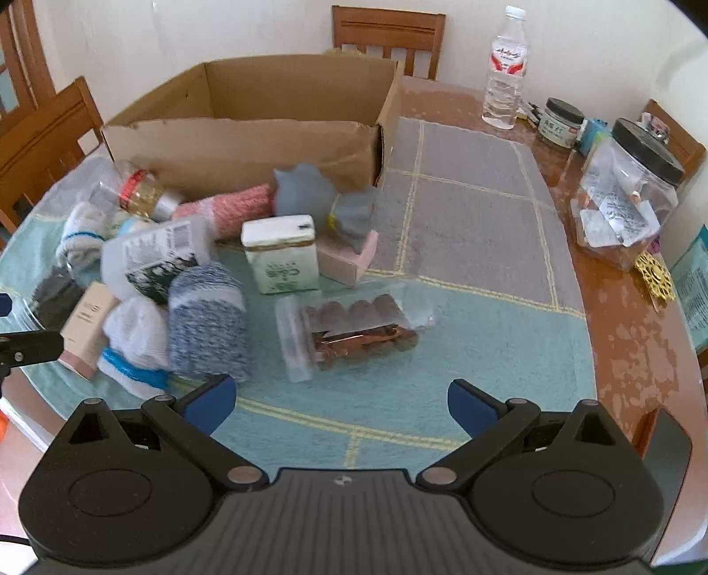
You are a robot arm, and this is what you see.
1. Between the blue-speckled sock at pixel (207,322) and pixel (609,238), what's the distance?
approximately 15.0 inches
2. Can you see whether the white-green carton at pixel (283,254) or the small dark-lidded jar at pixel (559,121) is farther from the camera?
the small dark-lidded jar
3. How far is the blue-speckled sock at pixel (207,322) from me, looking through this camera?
approximately 7.2 inches
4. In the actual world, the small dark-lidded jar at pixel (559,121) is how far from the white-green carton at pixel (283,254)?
approximately 19.5 inches
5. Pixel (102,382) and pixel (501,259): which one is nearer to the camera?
pixel (102,382)
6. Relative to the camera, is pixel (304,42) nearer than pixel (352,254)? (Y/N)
N
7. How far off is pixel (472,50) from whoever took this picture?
approximately 32.6 inches
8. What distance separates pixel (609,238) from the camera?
approximately 10.3 inches
